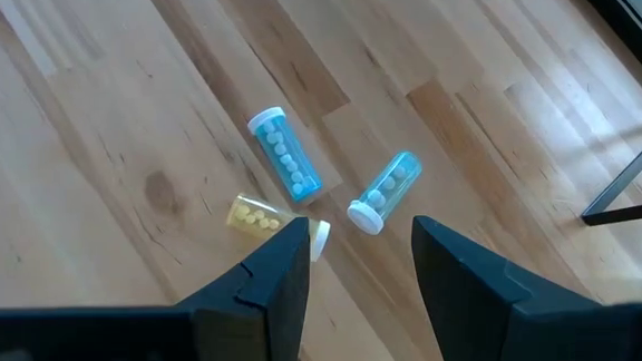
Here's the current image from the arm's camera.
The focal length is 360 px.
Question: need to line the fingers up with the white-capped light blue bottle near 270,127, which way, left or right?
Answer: left

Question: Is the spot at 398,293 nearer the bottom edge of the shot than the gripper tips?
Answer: yes

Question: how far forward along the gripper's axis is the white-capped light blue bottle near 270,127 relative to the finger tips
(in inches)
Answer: roughly 5.6 in

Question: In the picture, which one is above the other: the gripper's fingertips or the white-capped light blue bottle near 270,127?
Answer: the white-capped light blue bottle near 270,127

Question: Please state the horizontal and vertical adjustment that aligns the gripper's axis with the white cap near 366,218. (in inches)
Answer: right 0.4 in; down 2.3 in

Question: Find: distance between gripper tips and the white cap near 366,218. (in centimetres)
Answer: roughly 13.2 cm

